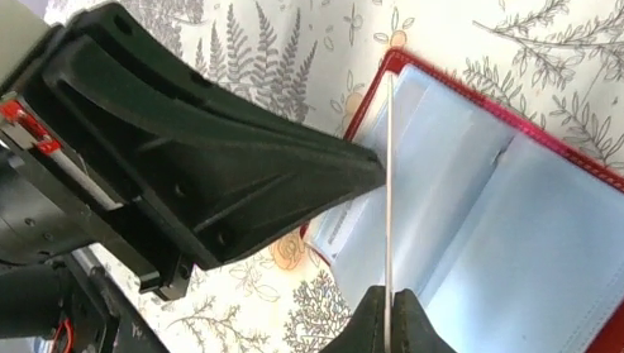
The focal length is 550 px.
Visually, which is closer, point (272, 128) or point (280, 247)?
point (272, 128)

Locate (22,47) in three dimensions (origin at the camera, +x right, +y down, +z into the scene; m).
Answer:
(-0.098, -0.043, 0.208)

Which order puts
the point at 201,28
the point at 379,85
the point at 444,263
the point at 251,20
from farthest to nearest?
1. the point at 201,28
2. the point at 251,20
3. the point at 379,85
4. the point at 444,263

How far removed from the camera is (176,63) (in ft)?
0.74

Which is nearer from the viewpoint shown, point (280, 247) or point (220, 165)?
point (220, 165)

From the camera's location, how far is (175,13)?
431 millimetres

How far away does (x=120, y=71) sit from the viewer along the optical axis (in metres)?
0.20

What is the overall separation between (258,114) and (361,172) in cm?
4.7

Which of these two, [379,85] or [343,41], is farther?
[343,41]

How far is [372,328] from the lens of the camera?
107 mm

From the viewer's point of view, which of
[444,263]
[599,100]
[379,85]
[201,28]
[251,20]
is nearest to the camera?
[599,100]

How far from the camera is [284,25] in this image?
0.33 m

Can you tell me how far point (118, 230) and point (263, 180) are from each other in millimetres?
57

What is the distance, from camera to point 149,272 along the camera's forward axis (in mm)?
226

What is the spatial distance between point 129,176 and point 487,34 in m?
0.15

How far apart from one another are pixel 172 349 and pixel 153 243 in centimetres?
16.6

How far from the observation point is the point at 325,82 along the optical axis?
291 millimetres

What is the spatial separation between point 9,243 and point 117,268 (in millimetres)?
221

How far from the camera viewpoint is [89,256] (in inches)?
19.46

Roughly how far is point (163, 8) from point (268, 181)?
271 mm

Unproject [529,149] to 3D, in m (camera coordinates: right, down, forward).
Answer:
(0.078, -0.010, 0.189)

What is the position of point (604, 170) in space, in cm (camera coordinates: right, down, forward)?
(9.8, -0.3, 17.3)

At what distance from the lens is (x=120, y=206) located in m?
0.22
